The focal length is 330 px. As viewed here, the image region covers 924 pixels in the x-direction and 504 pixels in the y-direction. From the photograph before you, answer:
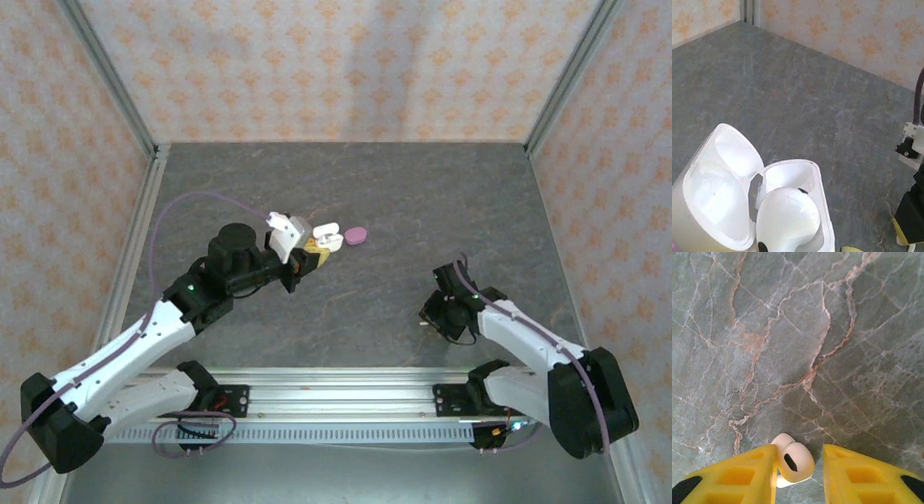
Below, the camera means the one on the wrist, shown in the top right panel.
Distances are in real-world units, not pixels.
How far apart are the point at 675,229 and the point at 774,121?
1.635ft

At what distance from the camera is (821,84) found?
2.205 ft

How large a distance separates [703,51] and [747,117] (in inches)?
9.82

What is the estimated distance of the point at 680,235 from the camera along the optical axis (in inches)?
2.64

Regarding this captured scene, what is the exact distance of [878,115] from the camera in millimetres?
615

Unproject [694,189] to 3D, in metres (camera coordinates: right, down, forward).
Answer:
(-0.023, 0.014, 0.071)

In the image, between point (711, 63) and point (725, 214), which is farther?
point (711, 63)

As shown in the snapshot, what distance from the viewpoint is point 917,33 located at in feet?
2.262

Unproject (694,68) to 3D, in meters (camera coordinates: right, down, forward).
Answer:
(-0.209, -0.115, 0.666)

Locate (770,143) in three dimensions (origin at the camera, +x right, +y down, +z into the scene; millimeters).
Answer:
(-44, 28, 521)

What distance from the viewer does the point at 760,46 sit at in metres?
0.767

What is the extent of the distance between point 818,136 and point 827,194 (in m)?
0.123

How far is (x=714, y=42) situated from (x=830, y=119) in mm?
349

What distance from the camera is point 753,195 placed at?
0.091 m

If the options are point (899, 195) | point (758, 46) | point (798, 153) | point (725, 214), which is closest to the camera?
point (725, 214)

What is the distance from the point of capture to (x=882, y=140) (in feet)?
1.833

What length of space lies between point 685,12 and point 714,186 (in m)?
0.737

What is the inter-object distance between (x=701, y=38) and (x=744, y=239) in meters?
0.763

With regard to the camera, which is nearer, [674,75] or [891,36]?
[674,75]

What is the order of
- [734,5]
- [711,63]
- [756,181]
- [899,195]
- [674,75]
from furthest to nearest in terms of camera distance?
[734,5]
[711,63]
[674,75]
[899,195]
[756,181]

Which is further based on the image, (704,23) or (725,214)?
(704,23)

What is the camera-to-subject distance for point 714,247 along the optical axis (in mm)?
65

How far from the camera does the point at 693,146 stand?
0.498m
